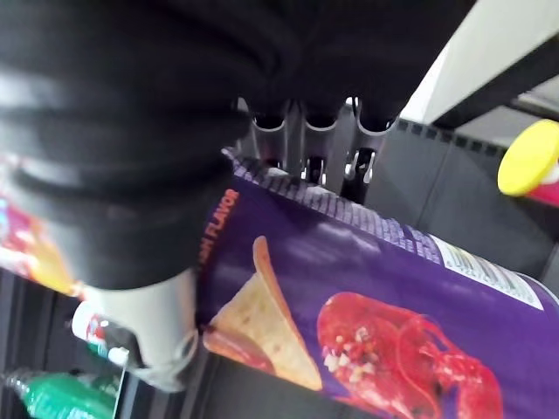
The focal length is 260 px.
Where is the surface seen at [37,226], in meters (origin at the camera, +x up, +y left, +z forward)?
(-0.002, 0.071, 0.079)

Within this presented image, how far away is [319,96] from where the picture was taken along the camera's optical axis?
0.084 m

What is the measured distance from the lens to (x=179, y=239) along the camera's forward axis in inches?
2.34

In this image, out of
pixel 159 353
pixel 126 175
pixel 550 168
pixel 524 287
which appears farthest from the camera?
pixel 550 168

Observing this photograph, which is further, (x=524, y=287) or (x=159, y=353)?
(x=524, y=287)

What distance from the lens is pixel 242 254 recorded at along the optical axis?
0.087m

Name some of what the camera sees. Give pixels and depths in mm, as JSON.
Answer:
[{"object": "can", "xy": [384, 289], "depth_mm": 90}]

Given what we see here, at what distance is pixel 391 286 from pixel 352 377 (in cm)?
3.2

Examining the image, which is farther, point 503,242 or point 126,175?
point 503,242

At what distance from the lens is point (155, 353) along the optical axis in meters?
0.071

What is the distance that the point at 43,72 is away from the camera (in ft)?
0.118

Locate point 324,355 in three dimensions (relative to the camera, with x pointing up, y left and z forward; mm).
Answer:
(-43, -16, 83)

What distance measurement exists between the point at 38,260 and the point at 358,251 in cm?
10.4

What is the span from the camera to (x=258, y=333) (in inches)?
3.30

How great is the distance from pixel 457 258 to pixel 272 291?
7.6cm

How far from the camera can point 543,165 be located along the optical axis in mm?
211

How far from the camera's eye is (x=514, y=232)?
451 millimetres
